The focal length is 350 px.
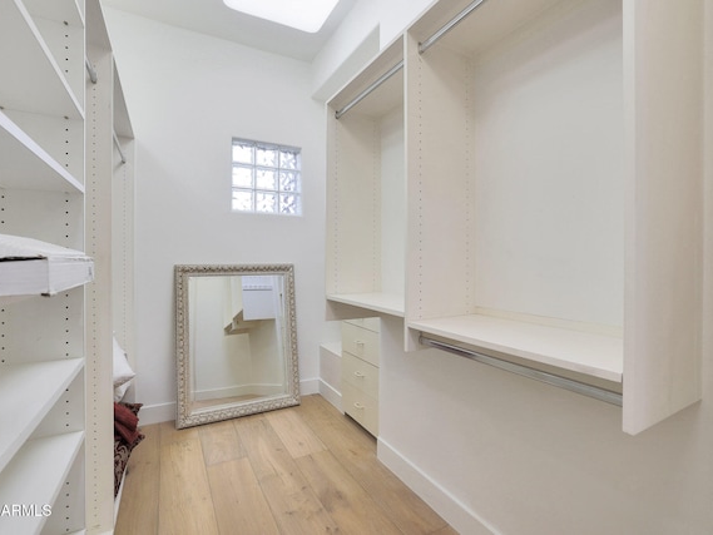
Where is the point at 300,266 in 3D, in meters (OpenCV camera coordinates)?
(-0.49, -0.01, 3.09)

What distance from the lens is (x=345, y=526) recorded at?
156cm

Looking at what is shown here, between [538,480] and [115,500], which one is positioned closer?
[538,480]

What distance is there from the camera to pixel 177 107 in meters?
2.67

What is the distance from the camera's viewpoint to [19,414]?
77cm

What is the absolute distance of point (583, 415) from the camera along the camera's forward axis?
1075 millimetres

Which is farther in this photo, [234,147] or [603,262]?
[234,147]

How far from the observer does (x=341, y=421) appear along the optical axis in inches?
102

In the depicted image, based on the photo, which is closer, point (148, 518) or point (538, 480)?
point (538, 480)

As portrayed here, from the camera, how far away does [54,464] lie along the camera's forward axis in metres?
0.99

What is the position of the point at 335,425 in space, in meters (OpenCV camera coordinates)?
(-0.15, 1.13, 2.53)

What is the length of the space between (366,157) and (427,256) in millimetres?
931

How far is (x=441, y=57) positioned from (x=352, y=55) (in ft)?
4.49

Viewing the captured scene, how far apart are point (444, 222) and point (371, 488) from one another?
1.41m

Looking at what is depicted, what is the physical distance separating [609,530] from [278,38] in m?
3.37

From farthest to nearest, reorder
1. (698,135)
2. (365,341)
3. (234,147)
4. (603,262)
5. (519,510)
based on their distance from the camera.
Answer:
(234,147) > (365,341) > (519,510) > (603,262) > (698,135)

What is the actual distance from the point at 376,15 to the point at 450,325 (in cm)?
201

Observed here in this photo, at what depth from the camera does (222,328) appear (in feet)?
9.08

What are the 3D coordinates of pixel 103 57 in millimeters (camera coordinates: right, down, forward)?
(-1022, -851, 1452)

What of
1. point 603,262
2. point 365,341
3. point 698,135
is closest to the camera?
point 698,135

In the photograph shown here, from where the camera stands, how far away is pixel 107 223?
55.7 inches

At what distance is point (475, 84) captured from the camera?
1445 millimetres

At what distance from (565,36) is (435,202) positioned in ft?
2.14
